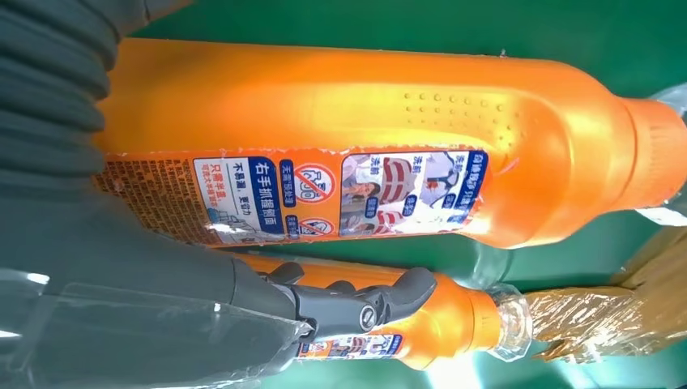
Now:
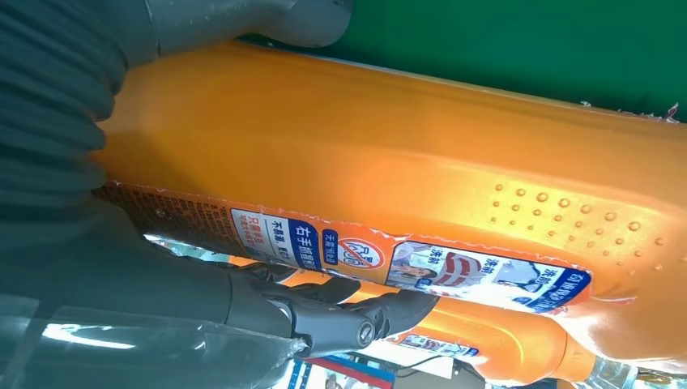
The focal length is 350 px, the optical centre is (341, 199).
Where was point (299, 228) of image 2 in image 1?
[258, 166]
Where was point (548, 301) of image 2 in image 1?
[468, 192]
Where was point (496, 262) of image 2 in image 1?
[420, 158]
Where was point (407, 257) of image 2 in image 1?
[353, 173]
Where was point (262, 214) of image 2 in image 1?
[223, 158]
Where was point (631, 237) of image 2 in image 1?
[501, 116]
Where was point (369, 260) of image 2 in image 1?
[323, 187]
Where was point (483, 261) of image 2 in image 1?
[411, 160]
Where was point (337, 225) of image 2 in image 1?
[291, 153]
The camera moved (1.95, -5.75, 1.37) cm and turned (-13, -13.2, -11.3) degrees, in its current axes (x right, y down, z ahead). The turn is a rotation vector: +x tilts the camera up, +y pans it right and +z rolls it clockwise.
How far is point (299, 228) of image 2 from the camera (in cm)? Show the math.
Match in image 1: (258, 166)
Lens distortion: small
Corrected for the turn = (258, 166) rotated by (13, 13.2, 11.3) degrees = (354, 76)
Shift in y = 76 - 228 = -152 px
Pixels from centre = 76 - 199 = -123 px
Depth = (focal length * move down - pixels from centre * move ahead) / shift = (350 * (-5.75) - (-123) * 1.37) / (-152) = (-2012.5 - (-168.51)) / (-152) = -1843.99 / (-152) = 12.1 cm
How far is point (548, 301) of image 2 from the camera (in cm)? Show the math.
Match in image 1: (468, 192)
Lens distortion: small
Corrected for the turn = (468, 192) rotated by (13, 13.2, 11.3) degrees = (581, 143)
Shift in y = 143 - 301 = -158 px
Pixels from centre = 143 - 199 = -56 px
Depth = (focal length * move down - pixels from centre * move ahead) / shift = (350 * (-5.75) - (-56) * 1.37) / (-158) = (-2012.5 - (-76.72)) / (-158) = -1935.78 / (-158) = 12.3 cm
